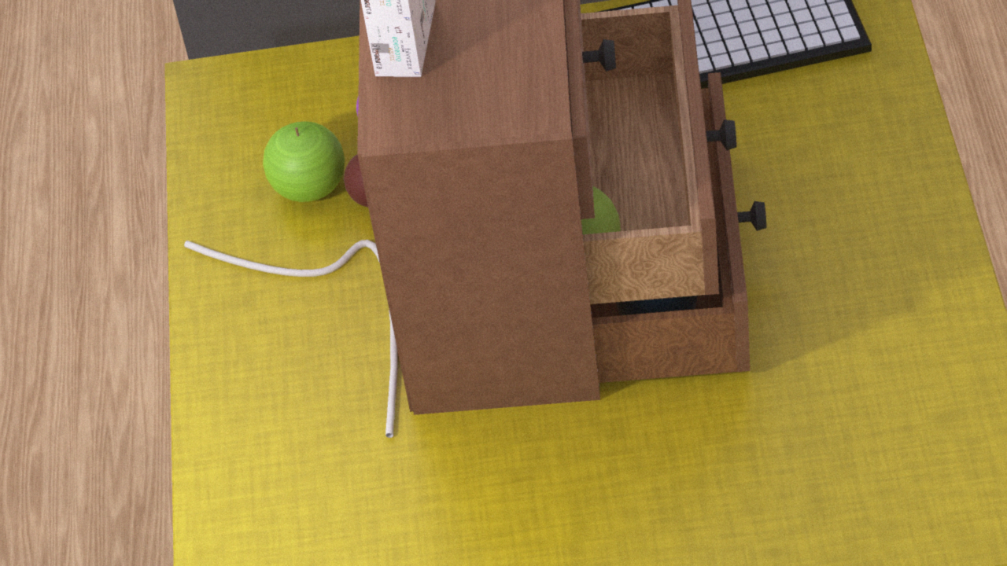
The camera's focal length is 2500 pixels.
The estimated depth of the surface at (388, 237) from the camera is 2.08 metres.
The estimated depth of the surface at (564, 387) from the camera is 2.24 metres.
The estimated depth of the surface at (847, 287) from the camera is 2.32 metres.
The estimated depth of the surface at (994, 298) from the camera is 2.29 metres.
